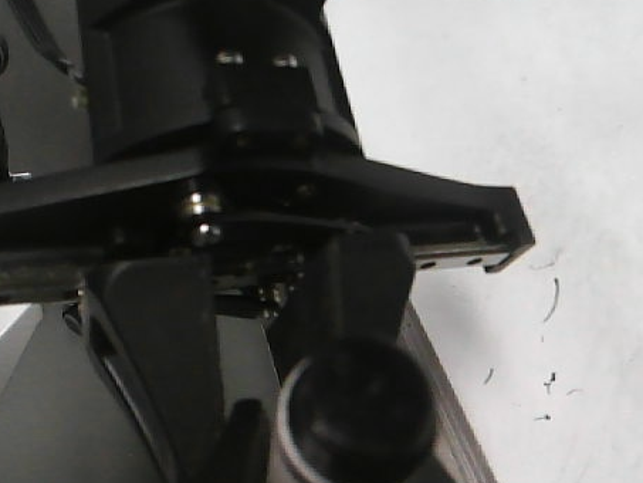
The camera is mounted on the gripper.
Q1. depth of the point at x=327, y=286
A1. approximately 0.158 meters

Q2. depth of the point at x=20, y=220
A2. approximately 0.136 meters

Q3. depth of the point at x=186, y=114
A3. approximately 0.142 meters

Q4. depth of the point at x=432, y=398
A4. approximately 0.068 meters

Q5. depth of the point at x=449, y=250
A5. approximately 0.175 meters

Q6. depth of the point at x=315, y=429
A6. approximately 0.066 meters

